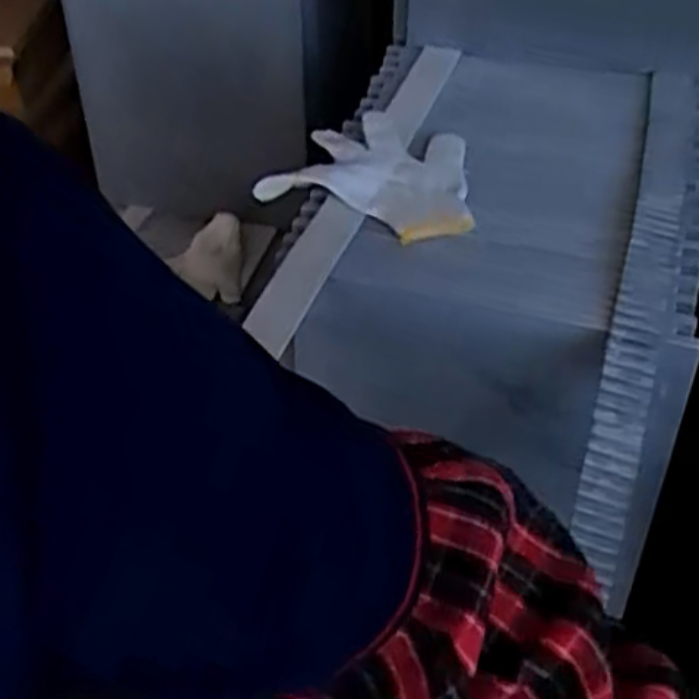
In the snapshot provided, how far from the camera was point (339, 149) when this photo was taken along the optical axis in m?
0.838

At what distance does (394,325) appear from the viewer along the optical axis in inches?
29.72

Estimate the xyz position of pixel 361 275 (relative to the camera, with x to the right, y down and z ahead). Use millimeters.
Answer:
(10, -58, 740)

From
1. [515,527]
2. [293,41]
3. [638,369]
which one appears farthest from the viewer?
[293,41]

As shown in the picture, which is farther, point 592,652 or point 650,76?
point 650,76

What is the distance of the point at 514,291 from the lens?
0.689m

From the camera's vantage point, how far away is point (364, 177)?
2.646 ft

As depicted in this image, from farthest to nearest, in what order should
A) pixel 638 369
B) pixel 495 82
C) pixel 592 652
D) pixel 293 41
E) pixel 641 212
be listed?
pixel 293 41
pixel 495 82
pixel 641 212
pixel 638 369
pixel 592 652

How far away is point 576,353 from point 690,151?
0.284 m

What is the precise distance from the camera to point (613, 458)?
2.088 feet

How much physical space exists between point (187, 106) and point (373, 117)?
0.562 meters

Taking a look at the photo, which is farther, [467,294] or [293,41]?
[293,41]

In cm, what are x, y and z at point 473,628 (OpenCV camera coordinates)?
(3.4, 7.6, 26.0)

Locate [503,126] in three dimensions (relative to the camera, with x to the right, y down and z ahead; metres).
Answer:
(0.150, -0.216, 0.904)

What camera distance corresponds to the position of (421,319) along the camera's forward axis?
0.735 metres

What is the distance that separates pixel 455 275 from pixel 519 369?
0.291 feet

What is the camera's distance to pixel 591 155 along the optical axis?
85.9 cm

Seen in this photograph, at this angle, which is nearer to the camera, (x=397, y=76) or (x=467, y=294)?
(x=467, y=294)

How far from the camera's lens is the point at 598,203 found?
823 mm

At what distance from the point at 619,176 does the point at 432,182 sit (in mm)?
170

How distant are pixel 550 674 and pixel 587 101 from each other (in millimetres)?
659

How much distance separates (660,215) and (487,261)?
0.156 meters

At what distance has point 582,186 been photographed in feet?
2.866
